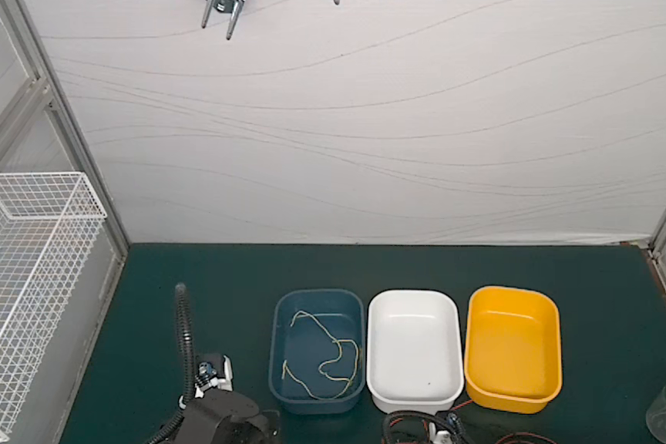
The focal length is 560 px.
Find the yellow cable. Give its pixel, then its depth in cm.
(338, 341), 106.7 cm
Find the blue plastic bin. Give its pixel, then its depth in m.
(316, 346), 1.066 m
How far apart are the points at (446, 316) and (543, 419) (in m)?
0.253
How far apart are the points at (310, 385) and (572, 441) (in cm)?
45.6
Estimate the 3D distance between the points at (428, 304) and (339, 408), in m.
0.253
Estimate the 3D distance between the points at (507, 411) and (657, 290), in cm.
46.3
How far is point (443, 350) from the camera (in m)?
1.063
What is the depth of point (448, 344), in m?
1.067
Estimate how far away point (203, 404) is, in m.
0.541
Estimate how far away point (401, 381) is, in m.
1.012
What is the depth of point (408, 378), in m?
1.022
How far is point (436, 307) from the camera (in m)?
1.073
